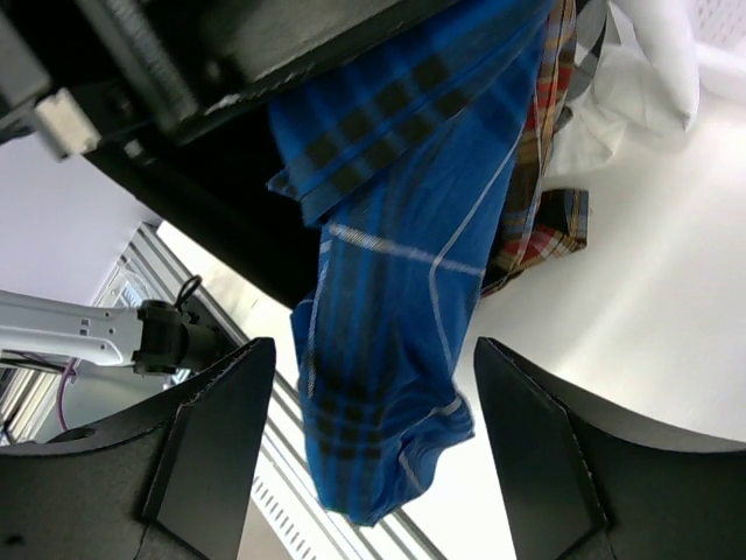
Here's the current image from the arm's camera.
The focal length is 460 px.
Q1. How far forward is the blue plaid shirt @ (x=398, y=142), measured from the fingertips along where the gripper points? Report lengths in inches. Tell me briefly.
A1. 0.6 inches more.

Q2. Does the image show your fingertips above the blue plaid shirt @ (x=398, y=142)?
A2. No.

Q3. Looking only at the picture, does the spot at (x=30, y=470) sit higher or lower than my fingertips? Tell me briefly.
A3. The spot at (x=30, y=470) is lower in the picture.

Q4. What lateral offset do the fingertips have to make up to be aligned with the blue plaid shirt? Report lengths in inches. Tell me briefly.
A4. Best guess: 0.3 inches right.

